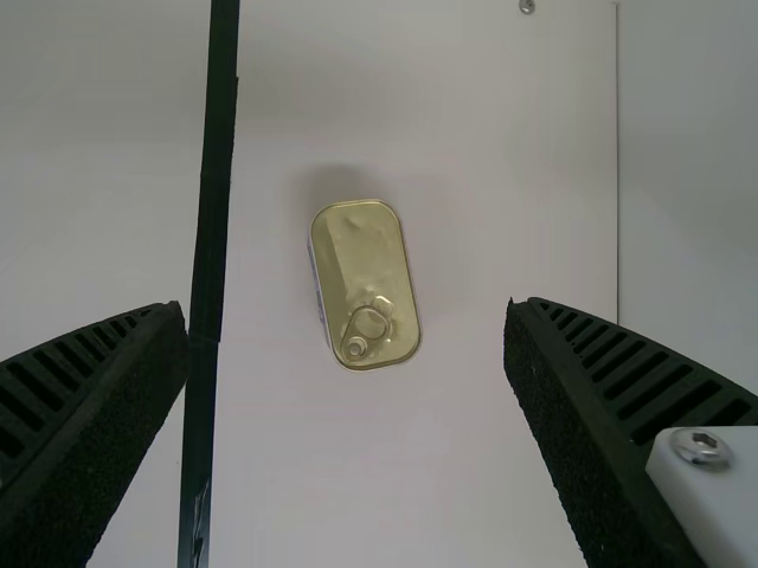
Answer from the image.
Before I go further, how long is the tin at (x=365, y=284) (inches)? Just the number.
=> 4
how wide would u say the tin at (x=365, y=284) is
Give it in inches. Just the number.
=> 2
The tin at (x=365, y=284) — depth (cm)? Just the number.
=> 28
